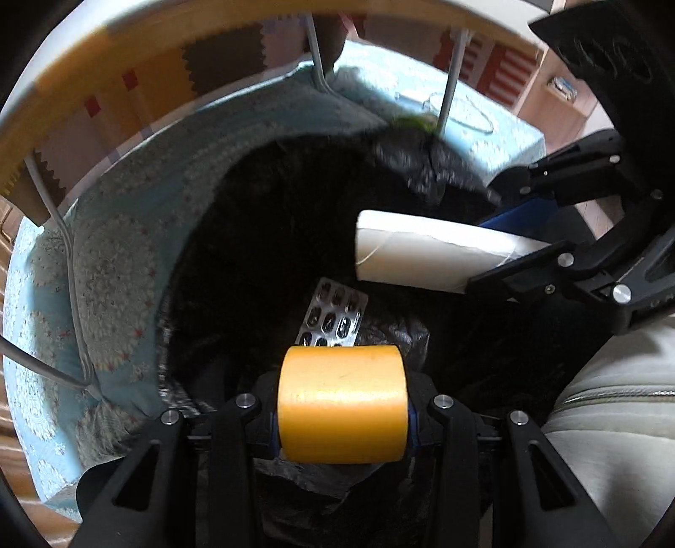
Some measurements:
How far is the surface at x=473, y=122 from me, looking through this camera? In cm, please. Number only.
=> 46.4
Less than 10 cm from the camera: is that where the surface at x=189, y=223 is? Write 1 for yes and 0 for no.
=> 0
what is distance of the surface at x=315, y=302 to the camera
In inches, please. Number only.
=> 10.8
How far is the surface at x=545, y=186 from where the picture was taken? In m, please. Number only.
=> 0.101
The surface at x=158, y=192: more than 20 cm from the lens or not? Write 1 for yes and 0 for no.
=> 1
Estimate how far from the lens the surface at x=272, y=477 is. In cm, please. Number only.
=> 10.4
